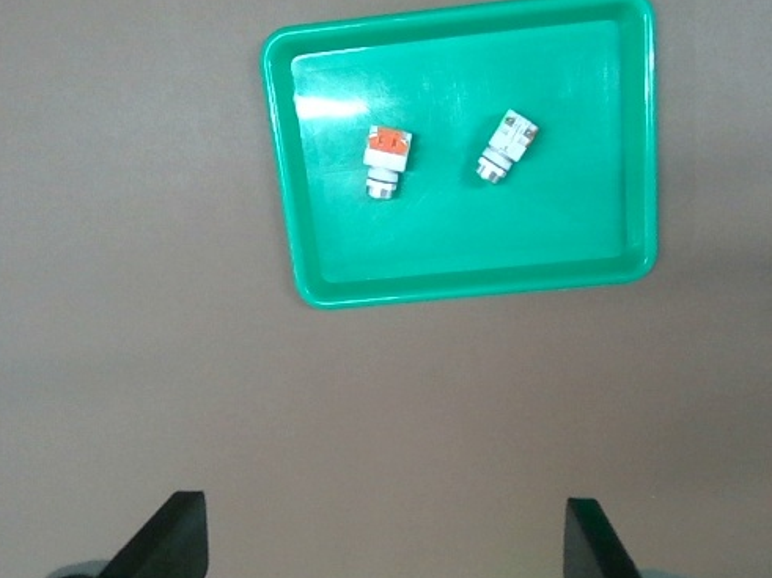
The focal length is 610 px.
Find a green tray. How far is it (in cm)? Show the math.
Pixel: (565, 60)
Opposite edges: (279, 169), (655, 132)
Apparent size = sqrt((655 - 279)**2 + (169 - 132)**2) = 378 px
True size ~ 33.7 cm
Distance from the camera = focal length * true size / apparent size = 610 * 33.7 / 378 = 54.4 cm
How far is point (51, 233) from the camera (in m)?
0.60
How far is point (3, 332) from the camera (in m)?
0.62
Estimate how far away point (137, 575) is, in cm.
11.6
